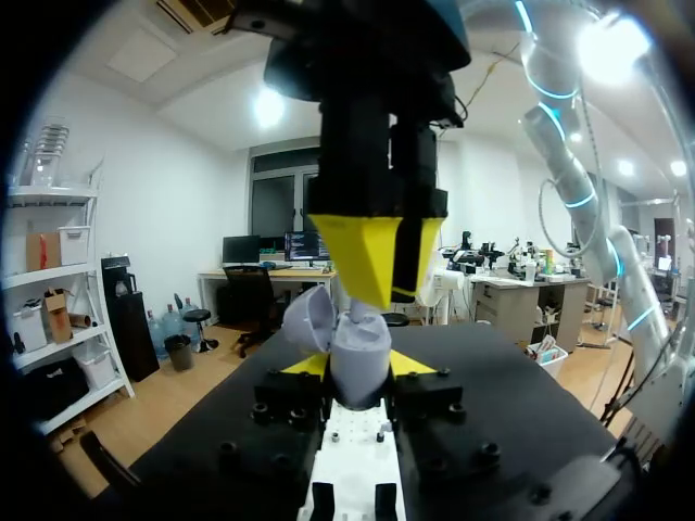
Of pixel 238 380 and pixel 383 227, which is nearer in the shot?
pixel 383 227

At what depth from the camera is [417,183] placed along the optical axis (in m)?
0.09

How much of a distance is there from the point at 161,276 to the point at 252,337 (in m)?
1.17

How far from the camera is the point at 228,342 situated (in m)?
2.06

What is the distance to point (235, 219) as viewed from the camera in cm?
297.3

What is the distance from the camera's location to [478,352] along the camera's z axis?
0.47 meters

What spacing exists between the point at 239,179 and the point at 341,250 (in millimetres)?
3652

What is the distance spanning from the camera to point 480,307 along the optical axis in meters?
1.55

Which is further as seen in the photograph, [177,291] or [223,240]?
[223,240]

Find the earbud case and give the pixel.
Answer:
(358, 347)

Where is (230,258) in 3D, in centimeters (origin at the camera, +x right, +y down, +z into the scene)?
(-163.6, -8.4, 262.7)

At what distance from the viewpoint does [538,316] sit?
1.25 meters

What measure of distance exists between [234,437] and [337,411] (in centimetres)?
16.8

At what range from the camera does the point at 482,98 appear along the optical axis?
1573mm

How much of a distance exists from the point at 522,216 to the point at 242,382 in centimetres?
334.5

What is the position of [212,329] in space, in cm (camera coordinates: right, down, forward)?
(-180.3, 79.5, 234.2)

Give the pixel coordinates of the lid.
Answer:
(306, 315)

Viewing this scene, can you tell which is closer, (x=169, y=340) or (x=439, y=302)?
(x=439, y=302)

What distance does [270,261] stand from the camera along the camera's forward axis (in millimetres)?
2826
